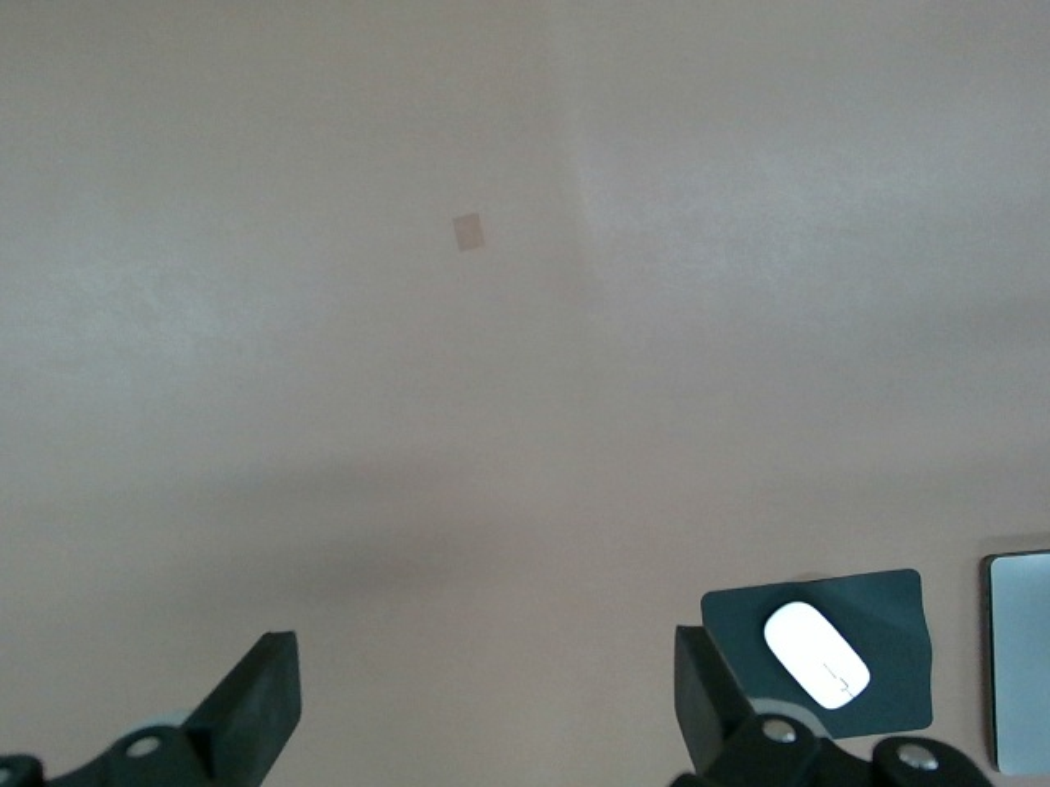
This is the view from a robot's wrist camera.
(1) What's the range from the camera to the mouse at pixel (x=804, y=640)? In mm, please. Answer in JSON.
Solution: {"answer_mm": 580}
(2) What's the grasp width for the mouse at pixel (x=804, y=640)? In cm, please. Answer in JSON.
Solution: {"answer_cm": 5.9}
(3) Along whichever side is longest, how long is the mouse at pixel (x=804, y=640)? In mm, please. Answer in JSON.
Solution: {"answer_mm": 110}
